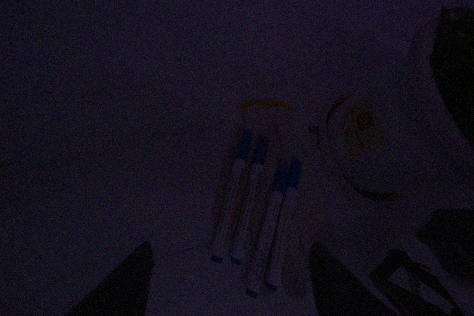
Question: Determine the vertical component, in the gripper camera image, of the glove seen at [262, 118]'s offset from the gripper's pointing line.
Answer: up by 0.007 m

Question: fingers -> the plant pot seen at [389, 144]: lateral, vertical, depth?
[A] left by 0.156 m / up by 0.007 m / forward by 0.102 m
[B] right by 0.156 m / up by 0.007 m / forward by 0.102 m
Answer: B

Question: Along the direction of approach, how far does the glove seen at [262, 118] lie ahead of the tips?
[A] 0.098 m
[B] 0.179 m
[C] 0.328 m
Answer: B

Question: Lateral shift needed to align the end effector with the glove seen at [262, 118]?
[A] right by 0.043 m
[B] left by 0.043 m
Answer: A

